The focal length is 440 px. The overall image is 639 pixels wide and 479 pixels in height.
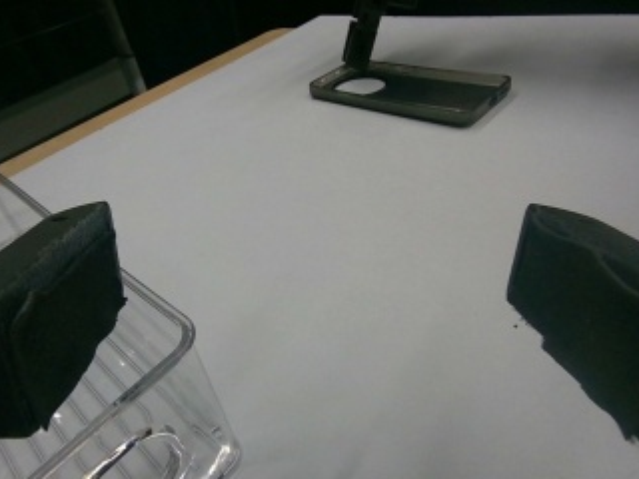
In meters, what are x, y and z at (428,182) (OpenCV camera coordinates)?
(0.072, -0.038, 0.296)

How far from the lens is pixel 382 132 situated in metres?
0.359

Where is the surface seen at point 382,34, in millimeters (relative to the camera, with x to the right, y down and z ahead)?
(79, -261, 559)

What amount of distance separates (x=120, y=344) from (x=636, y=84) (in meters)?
0.428

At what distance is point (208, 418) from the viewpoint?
145 mm

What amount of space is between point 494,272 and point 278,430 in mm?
132

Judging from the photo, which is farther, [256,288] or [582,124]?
[582,124]

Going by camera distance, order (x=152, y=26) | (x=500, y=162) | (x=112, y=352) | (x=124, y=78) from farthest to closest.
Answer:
(x=152, y=26)
(x=124, y=78)
(x=500, y=162)
(x=112, y=352)

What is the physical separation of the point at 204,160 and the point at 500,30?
377 millimetres

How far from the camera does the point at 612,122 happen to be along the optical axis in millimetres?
330

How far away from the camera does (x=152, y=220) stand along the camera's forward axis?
297mm

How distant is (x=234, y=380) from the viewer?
7.57 inches

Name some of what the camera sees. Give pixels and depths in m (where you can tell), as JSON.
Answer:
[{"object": "phone case", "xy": [420, 92], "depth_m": 0.391}, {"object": "clear plastic package", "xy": [170, 420]}]

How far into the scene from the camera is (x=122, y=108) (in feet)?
1.747

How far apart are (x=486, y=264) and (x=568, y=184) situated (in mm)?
92

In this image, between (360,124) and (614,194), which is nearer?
(614,194)

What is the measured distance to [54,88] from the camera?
1553 mm

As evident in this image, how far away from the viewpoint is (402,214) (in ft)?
0.893
